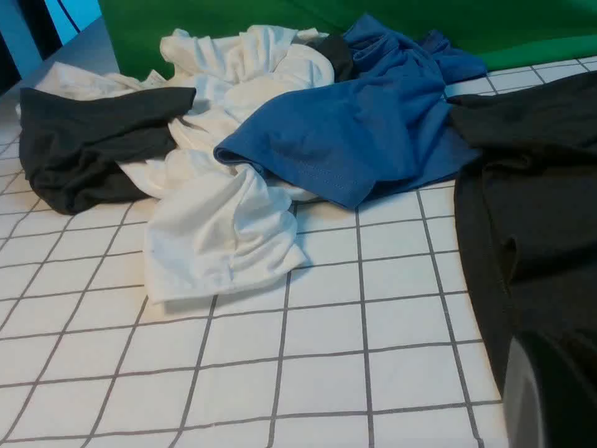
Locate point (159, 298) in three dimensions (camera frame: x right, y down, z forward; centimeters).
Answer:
(-8.7, 4.7, 36.0)

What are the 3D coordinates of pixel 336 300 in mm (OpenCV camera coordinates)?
(24, 47, 345)

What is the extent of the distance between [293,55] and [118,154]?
19.3cm

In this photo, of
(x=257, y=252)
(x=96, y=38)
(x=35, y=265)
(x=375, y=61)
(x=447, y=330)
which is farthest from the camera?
(x=96, y=38)

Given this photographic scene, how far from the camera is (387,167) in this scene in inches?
16.60

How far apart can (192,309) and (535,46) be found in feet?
1.509

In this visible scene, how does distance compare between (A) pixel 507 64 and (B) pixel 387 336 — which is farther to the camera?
(A) pixel 507 64

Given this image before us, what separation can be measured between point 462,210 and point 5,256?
357mm

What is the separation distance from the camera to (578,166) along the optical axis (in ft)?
1.321

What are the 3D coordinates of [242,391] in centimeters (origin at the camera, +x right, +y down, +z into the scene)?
(-3.0, 9.0, 30.2)

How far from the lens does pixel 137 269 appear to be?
0.412 metres

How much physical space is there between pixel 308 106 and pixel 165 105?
13.0cm

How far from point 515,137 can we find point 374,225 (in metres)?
0.137

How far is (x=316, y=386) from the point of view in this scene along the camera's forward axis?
11.62 inches

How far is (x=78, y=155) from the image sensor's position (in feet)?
1.626

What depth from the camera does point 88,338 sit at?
0.361 meters

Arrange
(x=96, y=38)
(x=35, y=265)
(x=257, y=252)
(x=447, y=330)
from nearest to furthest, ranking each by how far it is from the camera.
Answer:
(x=447, y=330) → (x=257, y=252) → (x=35, y=265) → (x=96, y=38)

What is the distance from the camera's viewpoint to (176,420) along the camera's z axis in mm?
295

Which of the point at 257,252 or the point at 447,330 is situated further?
the point at 257,252

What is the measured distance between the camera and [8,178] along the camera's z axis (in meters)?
0.585

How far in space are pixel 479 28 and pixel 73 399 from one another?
0.520 meters

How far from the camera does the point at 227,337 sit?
0.338 meters

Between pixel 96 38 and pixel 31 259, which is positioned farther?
pixel 96 38
